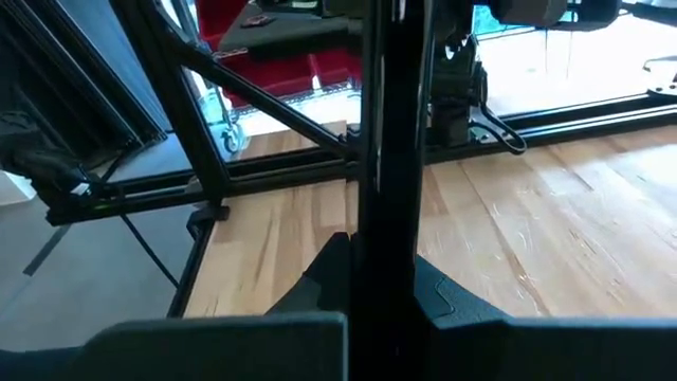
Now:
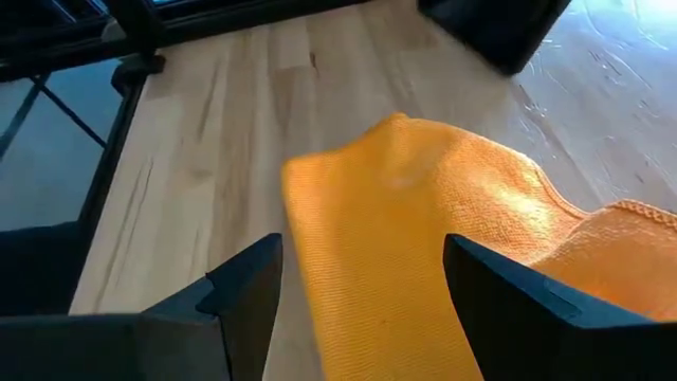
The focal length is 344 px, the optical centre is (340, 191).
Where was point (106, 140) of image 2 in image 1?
[179, 280]
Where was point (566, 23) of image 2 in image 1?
[550, 203]
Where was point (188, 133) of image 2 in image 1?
[247, 279]
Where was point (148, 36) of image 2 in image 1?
[219, 190]
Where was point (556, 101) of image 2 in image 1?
[545, 273]
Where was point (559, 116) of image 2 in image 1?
[547, 288]
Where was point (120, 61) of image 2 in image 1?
[194, 207]
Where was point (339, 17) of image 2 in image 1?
hidden
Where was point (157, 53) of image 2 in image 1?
[223, 203]
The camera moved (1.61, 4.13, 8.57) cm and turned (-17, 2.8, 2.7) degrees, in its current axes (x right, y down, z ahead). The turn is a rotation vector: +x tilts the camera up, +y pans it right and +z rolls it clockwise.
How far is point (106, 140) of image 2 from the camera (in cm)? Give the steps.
In image 1: (179, 280)
Lens distortion: small
Corrected for the turn = (179, 280) rotated by (17, -2.8, -2.7) degrees = (166, 185)
Shift in x = 166 - 106 = 60 px
Pixels from centre = 166 - 340 = -174 px
Depth = (focal length * move right - pixels from centre * move ahead) / shift = (344 * 1.61 - (-174) * 8.57) / 60 = (553.84 - (-1491.18)) / 60 = 2045.02 / 60 = 34.1 cm
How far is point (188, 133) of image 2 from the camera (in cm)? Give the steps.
In image 1: (247, 279)
Lens distortion: small
Corrected for the turn = (247, 279) rotated by (17, -2.8, -2.7) degrees = (234, 180)
Shift in y = 180 - 133 = 47 px
Pixels from centre = 180 - 191 = -11 px
Depth = (focal length * move down - pixels from centre * move ahead) / shift = (344 * 4.13 - (-11) * 8.57) / 47 = (1420.72 - (-94.27)) / 47 = 1514.99 / 47 = 32.2 cm
